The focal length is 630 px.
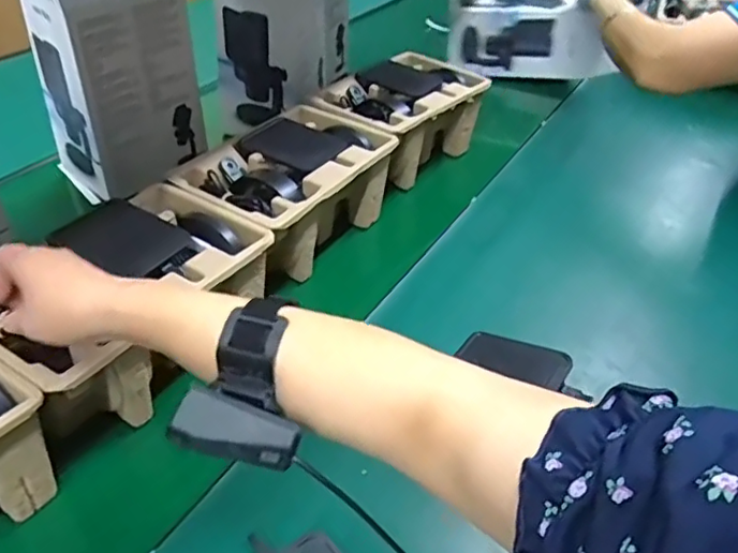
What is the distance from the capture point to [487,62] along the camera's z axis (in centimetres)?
116.6

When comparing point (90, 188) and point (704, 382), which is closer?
point (704, 382)

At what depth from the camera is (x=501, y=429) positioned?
318 millimetres

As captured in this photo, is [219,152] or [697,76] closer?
[219,152]

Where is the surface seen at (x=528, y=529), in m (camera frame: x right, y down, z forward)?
(0.065, 0.104, 0.260)

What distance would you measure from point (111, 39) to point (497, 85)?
2.459 ft

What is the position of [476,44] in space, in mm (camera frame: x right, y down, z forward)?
(198, -427, 1161)

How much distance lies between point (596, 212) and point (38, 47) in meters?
0.70

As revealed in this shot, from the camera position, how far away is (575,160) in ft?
2.98

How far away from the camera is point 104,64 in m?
0.68

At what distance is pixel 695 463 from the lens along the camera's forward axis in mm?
217

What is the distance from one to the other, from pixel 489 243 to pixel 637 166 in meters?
0.32

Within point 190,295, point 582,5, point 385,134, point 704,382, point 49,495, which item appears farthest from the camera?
point 582,5

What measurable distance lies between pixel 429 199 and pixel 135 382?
1.688ft

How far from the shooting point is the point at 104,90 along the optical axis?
692 millimetres

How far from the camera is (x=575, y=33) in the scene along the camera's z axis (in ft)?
3.65

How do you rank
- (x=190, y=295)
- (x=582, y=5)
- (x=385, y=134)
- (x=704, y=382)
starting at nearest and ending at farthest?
1. (x=190, y=295)
2. (x=704, y=382)
3. (x=385, y=134)
4. (x=582, y=5)

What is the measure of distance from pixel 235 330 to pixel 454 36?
93.7 cm

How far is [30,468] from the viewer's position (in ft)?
1.43

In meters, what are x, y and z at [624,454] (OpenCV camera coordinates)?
(0.096, 0.067, 0.238)

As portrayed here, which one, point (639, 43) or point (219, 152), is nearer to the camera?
point (219, 152)

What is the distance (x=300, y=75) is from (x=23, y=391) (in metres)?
0.61

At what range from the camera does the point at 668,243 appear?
2.652ft
